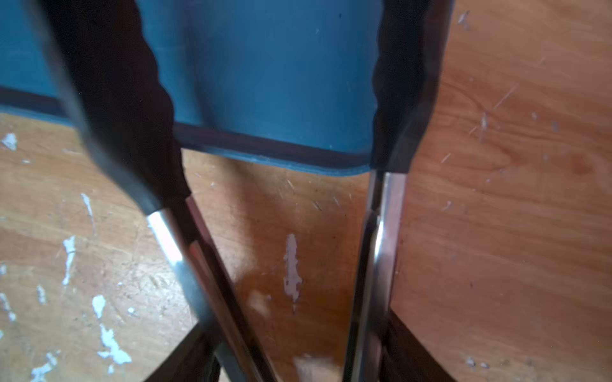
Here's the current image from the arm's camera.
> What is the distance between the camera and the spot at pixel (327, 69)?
9.2 centimeters.
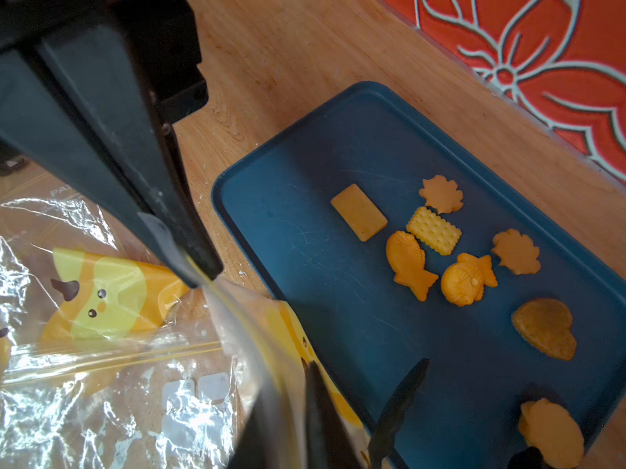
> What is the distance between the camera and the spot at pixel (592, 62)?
31.9 centimeters.
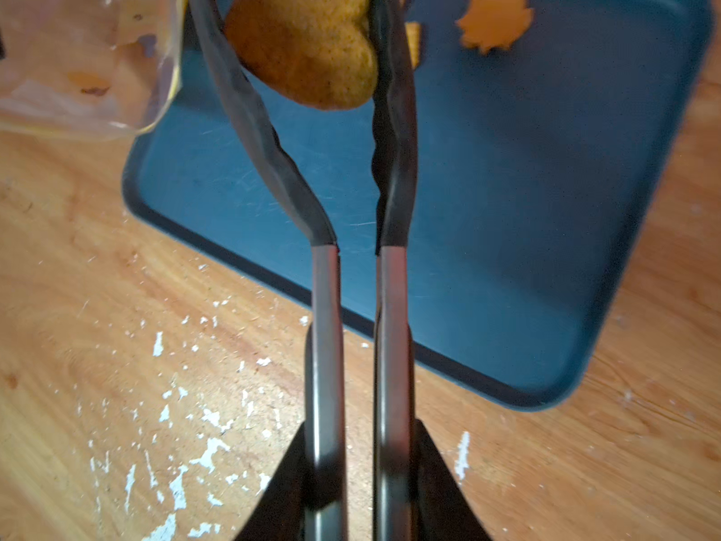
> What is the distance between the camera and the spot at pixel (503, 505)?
19.5 centimeters.
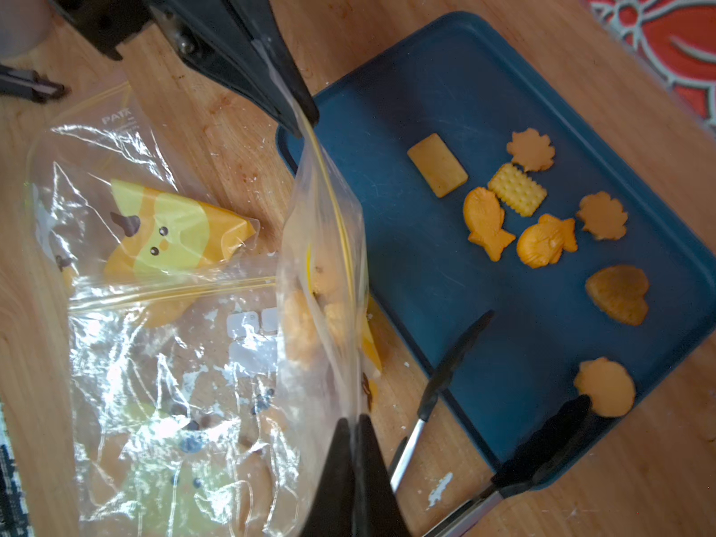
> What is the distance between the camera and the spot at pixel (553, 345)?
26.6 centimeters.
